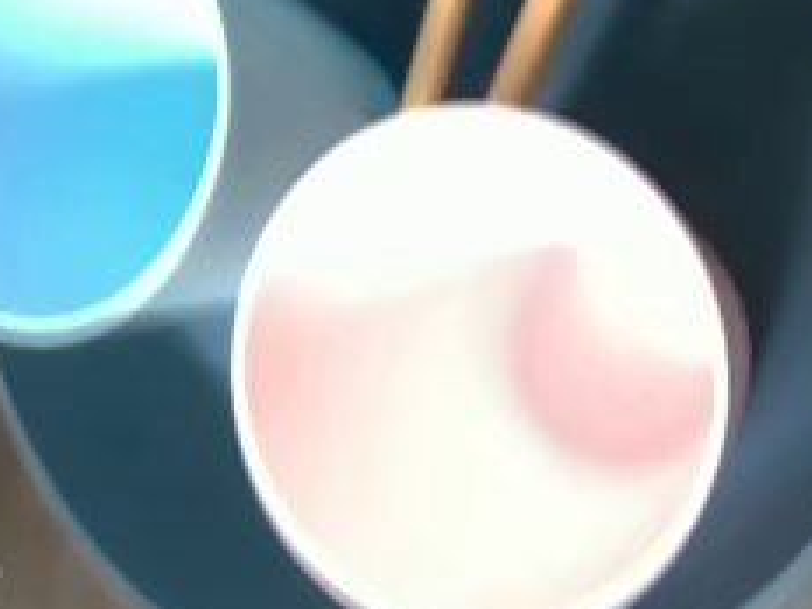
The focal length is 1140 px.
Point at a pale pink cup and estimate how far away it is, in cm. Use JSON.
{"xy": [488, 313], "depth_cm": 22.1}
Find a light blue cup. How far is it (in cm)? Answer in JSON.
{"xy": [113, 89], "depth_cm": 22.0}
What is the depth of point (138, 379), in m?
0.26
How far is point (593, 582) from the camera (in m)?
0.16
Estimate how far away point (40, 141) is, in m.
0.21
